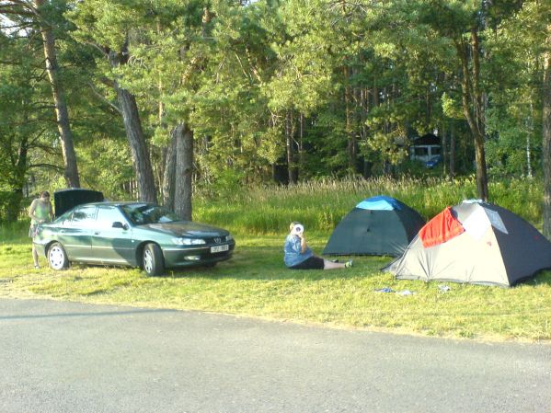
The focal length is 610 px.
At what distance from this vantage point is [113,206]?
12.6 m

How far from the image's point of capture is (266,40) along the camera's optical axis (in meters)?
13.7

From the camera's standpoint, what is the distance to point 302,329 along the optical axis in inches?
293

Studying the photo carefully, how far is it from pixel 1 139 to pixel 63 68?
6.15 meters

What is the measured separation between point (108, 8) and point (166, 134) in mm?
2918

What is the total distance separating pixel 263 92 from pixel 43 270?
6.01 meters

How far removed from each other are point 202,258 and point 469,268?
4.76 meters

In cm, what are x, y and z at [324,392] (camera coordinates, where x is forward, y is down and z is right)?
(523, 158, 42)

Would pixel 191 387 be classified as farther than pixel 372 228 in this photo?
No

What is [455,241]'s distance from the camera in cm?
1018

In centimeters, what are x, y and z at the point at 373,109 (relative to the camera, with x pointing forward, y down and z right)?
(2439, -384, 392)

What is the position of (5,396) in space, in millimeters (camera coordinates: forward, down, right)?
(5303, 1648, -2333)

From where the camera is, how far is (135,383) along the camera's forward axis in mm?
5601

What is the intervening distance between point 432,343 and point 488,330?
87cm

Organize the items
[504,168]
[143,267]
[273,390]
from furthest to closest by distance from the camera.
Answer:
1. [504,168]
2. [143,267]
3. [273,390]

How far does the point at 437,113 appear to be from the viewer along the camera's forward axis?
84.7 ft

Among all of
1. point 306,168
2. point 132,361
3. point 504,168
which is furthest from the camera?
point 306,168

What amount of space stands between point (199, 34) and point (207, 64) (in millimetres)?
1090

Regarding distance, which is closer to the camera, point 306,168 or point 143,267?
point 143,267

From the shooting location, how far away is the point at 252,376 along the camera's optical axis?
225 inches

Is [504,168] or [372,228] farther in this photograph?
[504,168]

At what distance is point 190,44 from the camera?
1313cm

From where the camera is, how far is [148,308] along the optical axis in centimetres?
896
